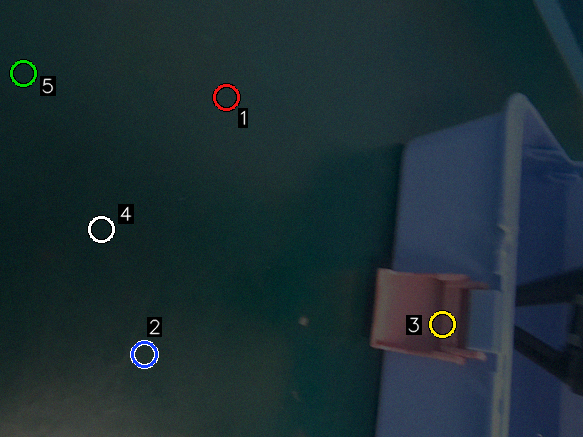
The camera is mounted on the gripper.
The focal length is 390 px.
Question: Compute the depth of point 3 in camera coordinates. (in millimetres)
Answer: about 245 millimeters

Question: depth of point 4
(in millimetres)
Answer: about 139 millimeters

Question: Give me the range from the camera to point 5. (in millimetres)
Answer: about 120 millimeters

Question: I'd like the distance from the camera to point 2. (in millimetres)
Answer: about 150 millimeters

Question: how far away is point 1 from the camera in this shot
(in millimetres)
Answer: about 191 millimeters

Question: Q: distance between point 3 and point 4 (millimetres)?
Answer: about 196 millimeters

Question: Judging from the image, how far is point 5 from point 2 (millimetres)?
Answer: about 111 millimeters

